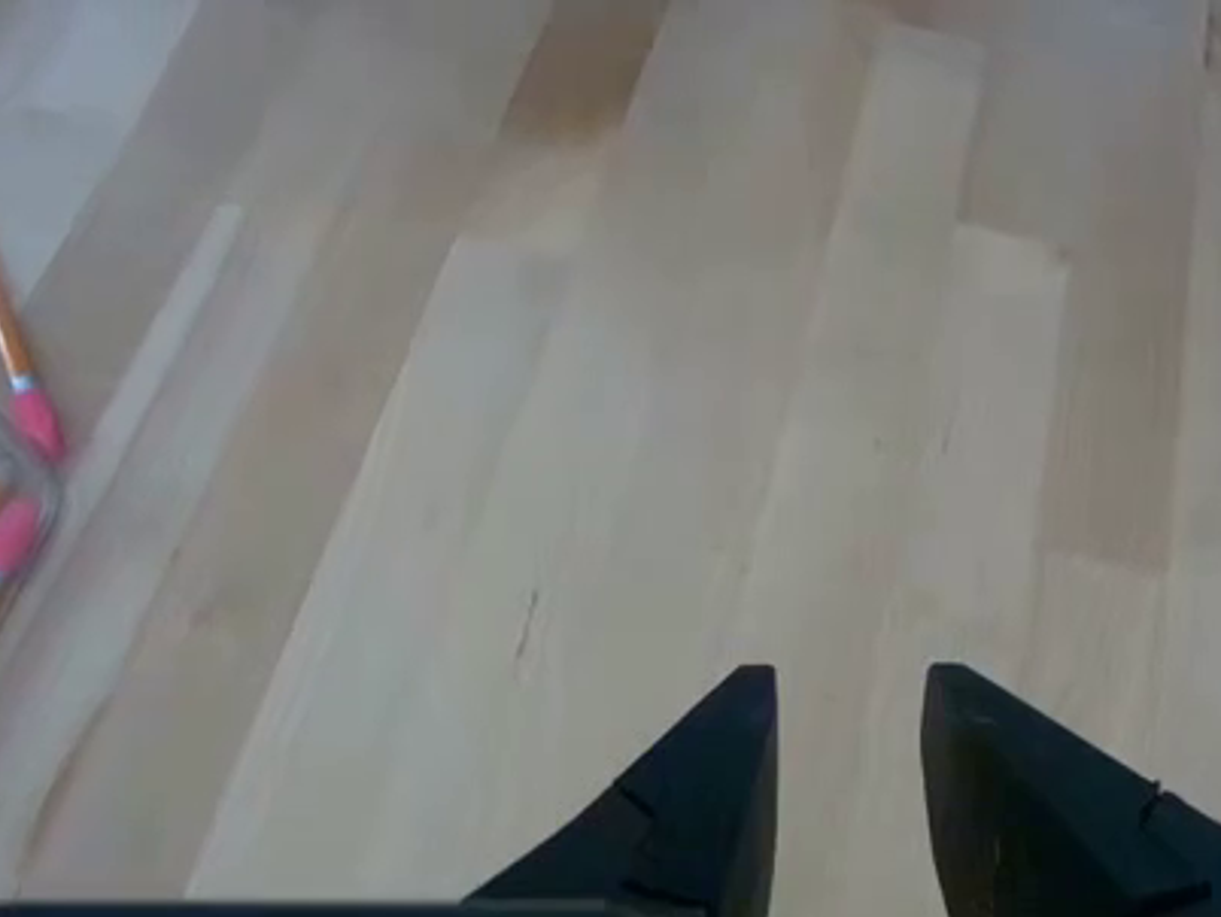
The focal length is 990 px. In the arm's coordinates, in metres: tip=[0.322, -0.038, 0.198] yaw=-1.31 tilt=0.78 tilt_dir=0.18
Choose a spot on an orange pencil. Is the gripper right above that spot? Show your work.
Orange pencil: at (10, 532)
Where the gripper would land: (743, 903)
Offset right in the picture: about -0.245 m
Offset up in the picture: about 0.113 m
Picture right, in the arm's axes = (cos(yaw), sin(yaw)) = (cos(-1.31), sin(-1.31)) = (0.258, -0.966)
Picture up, in the arm's axes = (-sin(yaw), cos(yaw)) = (0.966, 0.258)
Move = offset right * picture right + offset up * picture up = -0.245 * (0.258, -0.966) + 0.113 * (0.966, 0.258) = (0.046, 0.266) m
Target = tip + move = (0.322, -0.038) + (0.046, 0.266) = (0.368, 0.228) m
Distance to move = sqrt(0.046^2 + 0.266^2) = 0.270 m
Lined up (within 0.02 m)? 0.270 >= 0.02, so no
